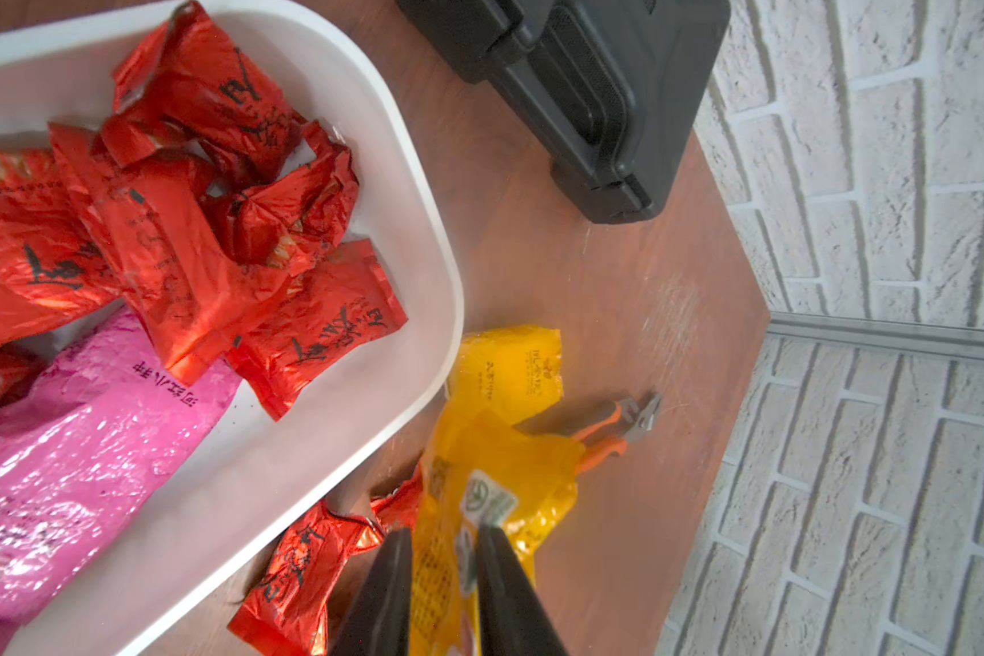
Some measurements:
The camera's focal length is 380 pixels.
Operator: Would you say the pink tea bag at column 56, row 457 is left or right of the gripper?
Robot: left
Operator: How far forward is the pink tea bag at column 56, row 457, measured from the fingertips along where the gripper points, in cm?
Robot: 3.9
